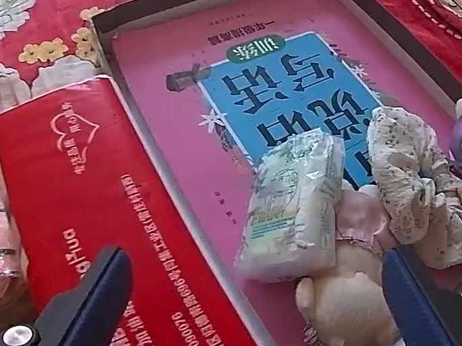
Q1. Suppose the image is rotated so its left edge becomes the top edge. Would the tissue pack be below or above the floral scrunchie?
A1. above

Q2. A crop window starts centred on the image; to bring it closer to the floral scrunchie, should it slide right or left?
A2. right

